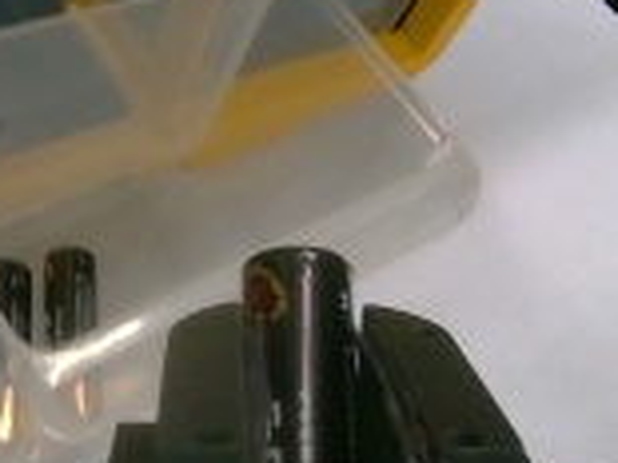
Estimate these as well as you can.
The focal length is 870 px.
Can you tell if the surface at (49, 257) is closer to the camera than the surface at (540, 421)?
Answer: yes
is the surface at (37, 245) nearer to camera compared to the surface at (396, 45)
Answer: yes
Judging from the image, how far is the surface at (540, 421) from the surface at (37, 245)? A rough figure will do.
Answer: 0.18 m
Of the surface at (289, 333) and the surface at (25, 369), which lies nearer to the camera?
Answer: the surface at (289, 333)
Estimate depth: the surface at (217, 341). A rough figure will do.
Answer: 0.09 m
Taking depth into account, what's the distance between the surface at (49, 257) and the surface at (25, 369)? A rough figure will do.
Answer: 0.09 m
How long would a straight line from the surface at (396, 45) to the surface at (217, 341) be? A rough figure will do.
Answer: 0.28 m
